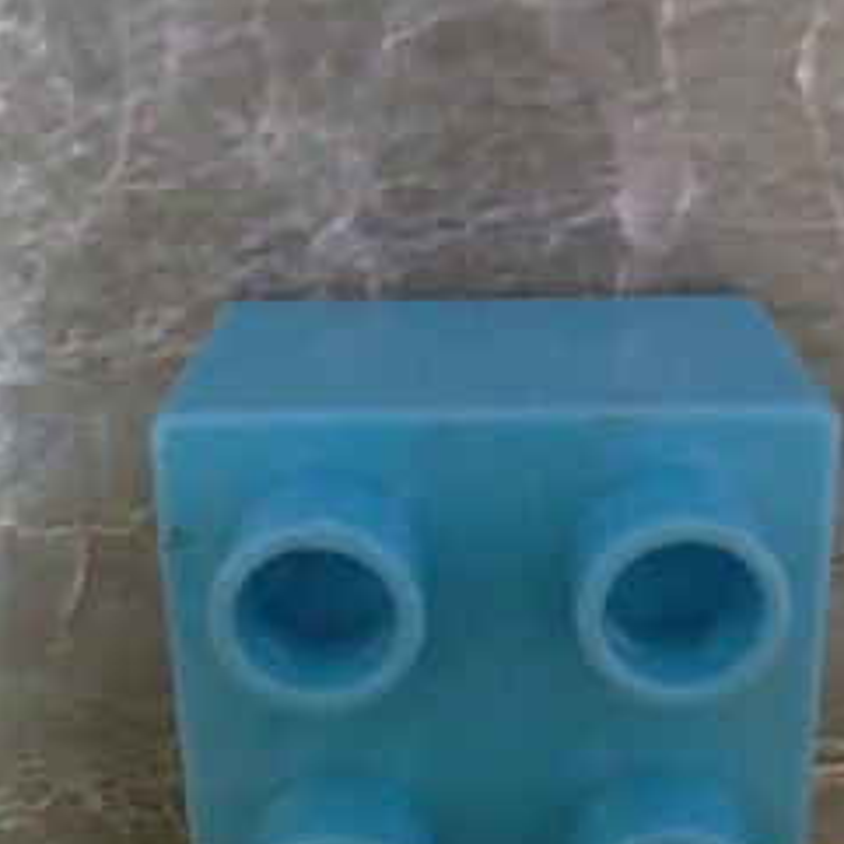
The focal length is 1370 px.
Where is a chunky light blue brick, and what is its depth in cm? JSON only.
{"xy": [499, 551], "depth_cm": 6.5}
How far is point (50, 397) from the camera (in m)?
0.08
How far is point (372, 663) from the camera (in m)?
0.06
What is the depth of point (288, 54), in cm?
7.5
